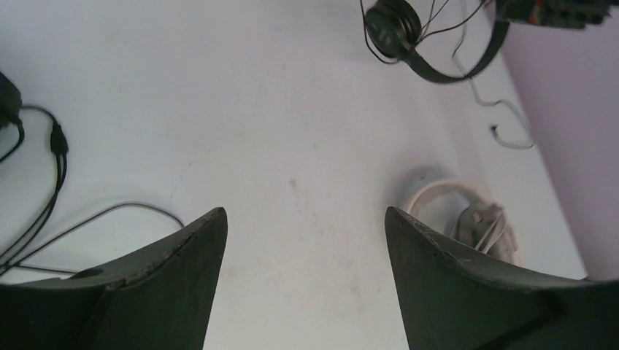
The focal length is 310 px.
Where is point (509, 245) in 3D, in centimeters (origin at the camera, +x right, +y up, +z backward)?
(28.3, -10.0, -44.6)

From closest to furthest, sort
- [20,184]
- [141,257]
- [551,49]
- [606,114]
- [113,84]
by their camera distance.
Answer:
[141,257] < [20,184] < [113,84] < [606,114] < [551,49]

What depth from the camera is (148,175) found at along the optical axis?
14.62 inches

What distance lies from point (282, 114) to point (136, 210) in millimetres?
233

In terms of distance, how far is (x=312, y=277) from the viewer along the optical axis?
1.361 ft

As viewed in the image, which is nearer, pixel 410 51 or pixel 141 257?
pixel 141 257

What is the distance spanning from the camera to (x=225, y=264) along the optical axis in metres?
0.38

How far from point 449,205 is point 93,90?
55.3cm

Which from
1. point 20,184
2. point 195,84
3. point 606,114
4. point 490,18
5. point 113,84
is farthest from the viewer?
point 490,18

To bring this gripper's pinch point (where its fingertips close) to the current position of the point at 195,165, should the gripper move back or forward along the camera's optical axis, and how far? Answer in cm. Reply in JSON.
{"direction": "forward", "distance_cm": 24.7}

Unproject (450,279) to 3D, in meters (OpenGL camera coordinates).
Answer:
(0.037, -0.028, -0.083)

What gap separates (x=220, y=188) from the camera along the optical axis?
40.0 cm

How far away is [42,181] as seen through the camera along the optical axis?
329 mm

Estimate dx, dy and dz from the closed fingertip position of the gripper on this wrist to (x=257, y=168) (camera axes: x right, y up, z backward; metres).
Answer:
(-0.072, 0.027, -0.278)

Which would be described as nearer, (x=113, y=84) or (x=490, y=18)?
(x=113, y=84)

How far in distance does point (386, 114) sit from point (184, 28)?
345 mm

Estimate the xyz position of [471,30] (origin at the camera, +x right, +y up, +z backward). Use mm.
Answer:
(379, 343, -736)

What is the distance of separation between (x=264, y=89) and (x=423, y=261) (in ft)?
1.35

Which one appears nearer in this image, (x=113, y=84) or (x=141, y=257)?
(x=141, y=257)

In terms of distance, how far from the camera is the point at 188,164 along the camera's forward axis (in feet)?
1.29

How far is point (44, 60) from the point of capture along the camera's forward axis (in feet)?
1.19

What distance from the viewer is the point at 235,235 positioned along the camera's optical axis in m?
0.39

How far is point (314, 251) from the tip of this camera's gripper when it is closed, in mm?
290

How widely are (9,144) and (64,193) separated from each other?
0.07 m

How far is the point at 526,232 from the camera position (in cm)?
60.8

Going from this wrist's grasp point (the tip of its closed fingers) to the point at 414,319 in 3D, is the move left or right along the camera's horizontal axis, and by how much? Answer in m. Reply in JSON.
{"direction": "right", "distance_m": 0.039}

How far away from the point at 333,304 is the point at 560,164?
0.65 m
